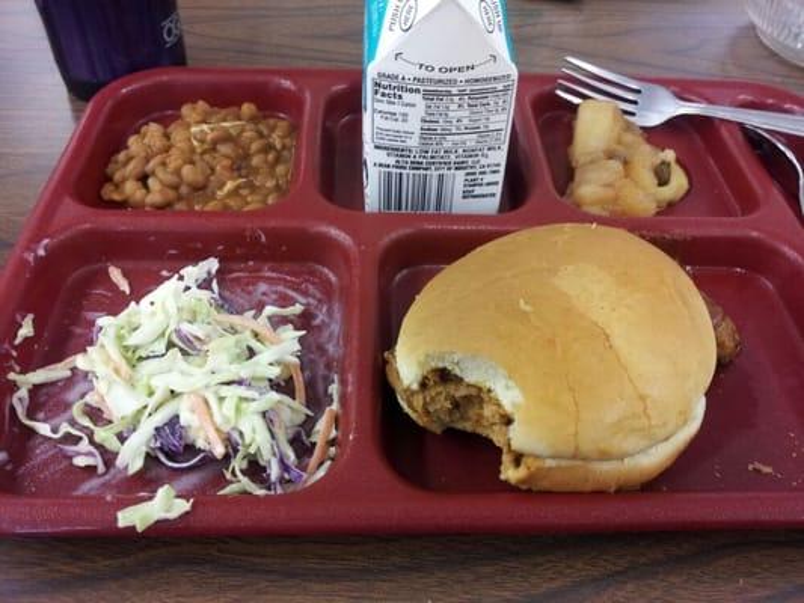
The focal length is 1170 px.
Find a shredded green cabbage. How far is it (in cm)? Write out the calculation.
Position in the image: (154, 510)
Edges: (118, 522), (190, 499)
Size in pixels = sqrt((190 - 118)**2 + (522 - 499)**2) = 76 px
Physical size ~ 2.5 cm
Distance = focal length * physical size / size in pixels = 1170 * 2.5 / 76 = 38.5 cm
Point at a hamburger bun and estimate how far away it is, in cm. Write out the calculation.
Position in the image: (561, 358)
Edges: (398, 336), (712, 373)
Size in pixels = sqrt((712 - 398)**2 + (373 - 336)**2) = 316 px
Physical size ~ 10.7 cm
Distance = focal length * physical size / size in pixels = 1170 * 10.7 / 316 = 39.6 cm
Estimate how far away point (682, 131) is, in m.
0.57
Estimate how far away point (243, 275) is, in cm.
48.9
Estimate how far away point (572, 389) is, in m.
0.38
